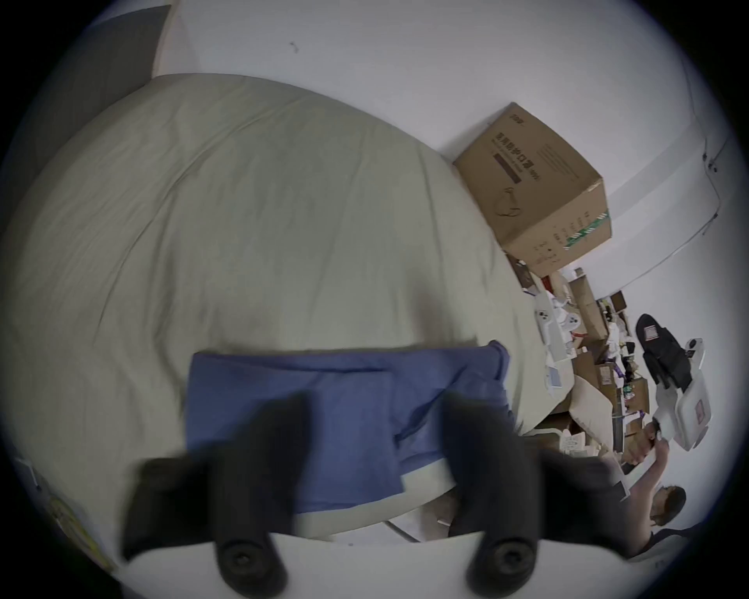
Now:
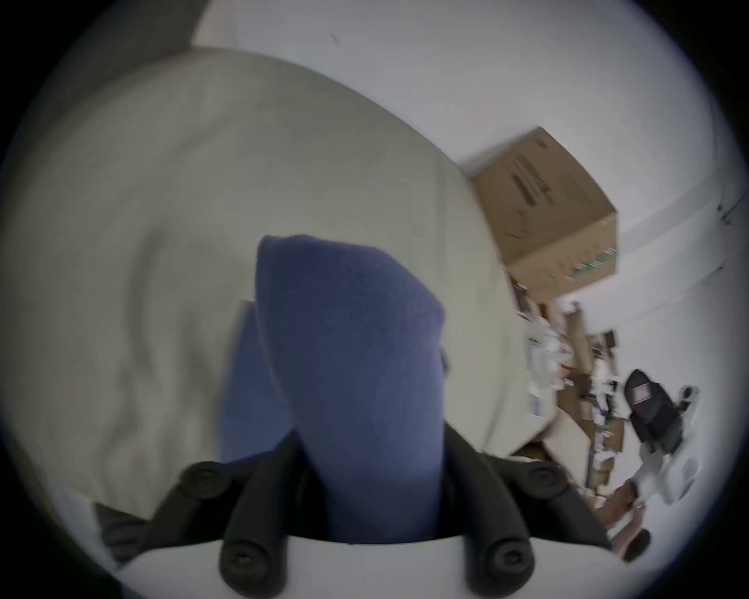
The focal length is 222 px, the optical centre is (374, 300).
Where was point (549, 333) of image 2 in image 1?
[557, 305]
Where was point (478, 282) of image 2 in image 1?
[479, 267]
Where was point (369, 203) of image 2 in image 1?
[364, 210]
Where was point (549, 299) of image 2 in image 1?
[551, 271]
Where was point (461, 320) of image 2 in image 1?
[470, 307]
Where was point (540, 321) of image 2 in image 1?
[546, 294]
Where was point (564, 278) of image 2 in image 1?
[562, 249]
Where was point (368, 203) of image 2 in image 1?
[363, 210]
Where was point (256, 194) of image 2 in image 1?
[255, 221]
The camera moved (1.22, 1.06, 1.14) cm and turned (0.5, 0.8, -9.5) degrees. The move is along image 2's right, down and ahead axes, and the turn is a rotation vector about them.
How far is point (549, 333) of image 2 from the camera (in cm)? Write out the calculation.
In image 1: (557, 305)
Lens distortion: too large to triangulate
Depth by eye: about 68.3 cm
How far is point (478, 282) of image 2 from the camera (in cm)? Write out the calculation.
In image 1: (479, 267)
Lens distortion: too large to triangulate
Depth by eye: about 51.9 cm
